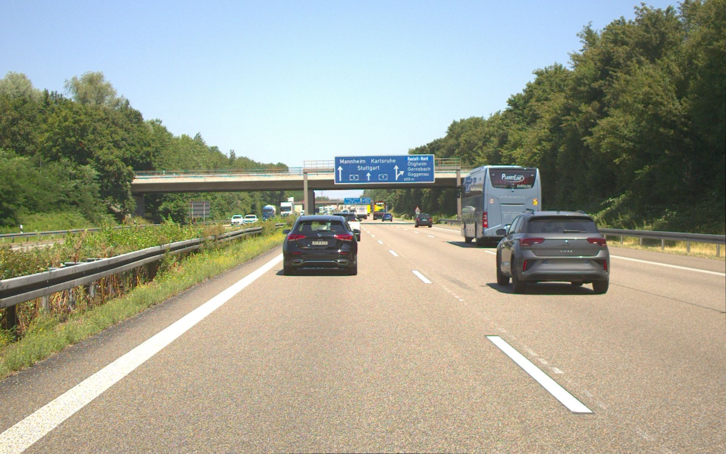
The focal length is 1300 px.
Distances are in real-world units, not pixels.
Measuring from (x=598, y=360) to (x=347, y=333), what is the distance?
382 centimetres

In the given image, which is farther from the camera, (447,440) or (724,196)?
(724,196)

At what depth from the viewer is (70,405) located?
10.1 meters

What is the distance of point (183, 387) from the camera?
11218 millimetres

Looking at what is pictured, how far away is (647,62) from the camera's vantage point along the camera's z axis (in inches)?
3015

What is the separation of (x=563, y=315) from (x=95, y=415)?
11.0m

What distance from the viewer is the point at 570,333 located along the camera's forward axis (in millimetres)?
16409

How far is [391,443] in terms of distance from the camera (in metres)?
8.59

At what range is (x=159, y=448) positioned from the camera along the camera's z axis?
8363mm

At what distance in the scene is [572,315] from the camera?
63.7 ft

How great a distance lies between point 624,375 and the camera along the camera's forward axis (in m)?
12.3

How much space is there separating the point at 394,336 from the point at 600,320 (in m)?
3.95

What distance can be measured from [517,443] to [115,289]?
14131mm

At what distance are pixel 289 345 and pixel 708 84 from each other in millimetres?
49203

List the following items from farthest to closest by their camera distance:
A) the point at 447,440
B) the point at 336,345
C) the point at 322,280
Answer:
the point at 322,280 > the point at 336,345 > the point at 447,440

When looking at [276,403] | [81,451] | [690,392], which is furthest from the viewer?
[690,392]

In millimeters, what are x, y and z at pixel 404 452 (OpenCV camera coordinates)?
(280, 1455, 8244)

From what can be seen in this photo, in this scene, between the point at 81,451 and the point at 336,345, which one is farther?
the point at 336,345

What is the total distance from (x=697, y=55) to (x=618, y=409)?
198 feet

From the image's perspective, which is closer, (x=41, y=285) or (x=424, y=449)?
(x=424, y=449)

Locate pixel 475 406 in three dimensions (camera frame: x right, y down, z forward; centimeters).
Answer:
(91, 144, 1018)

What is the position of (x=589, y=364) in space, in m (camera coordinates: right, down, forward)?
(2.33, 1.43, 13.19)

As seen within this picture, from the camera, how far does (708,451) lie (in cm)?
837
